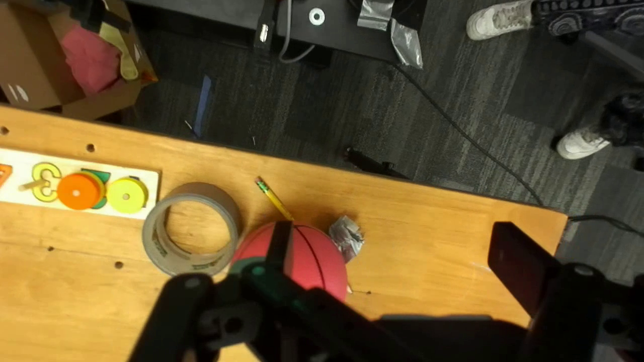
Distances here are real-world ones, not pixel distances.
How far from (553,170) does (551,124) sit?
0.18 meters

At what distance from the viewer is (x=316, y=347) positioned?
84mm

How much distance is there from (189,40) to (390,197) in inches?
39.73

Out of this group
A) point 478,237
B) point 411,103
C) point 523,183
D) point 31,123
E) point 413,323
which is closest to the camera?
point 413,323

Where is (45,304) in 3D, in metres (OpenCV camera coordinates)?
(-0.309, 0.135, 0.410)

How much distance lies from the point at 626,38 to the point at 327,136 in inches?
44.16

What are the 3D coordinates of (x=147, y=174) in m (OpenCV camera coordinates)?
(-0.184, -0.009, 0.385)

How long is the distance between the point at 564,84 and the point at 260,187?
55.55 inches

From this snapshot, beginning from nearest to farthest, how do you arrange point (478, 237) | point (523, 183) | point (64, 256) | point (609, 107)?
point (64, 256) → point (478, 237) → point (609, 107) → point (523, 183)

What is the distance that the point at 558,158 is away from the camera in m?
1.43

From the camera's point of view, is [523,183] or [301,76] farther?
[523,183]

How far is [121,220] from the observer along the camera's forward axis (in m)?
0.40

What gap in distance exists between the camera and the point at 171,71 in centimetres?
118.6

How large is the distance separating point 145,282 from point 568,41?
152.7 centimetres

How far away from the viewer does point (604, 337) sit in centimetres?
11.5

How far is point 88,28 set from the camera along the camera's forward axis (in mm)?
490

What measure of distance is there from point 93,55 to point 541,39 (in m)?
1.48

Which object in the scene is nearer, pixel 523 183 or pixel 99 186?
pixel 99 186

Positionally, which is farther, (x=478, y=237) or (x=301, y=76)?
(x=301, y=76)

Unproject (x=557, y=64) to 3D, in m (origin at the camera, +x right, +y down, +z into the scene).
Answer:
(0.853, -0.434, 1.349)

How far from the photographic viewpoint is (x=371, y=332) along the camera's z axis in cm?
8.1

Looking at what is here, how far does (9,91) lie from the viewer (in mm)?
951

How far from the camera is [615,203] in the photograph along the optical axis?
1.52m
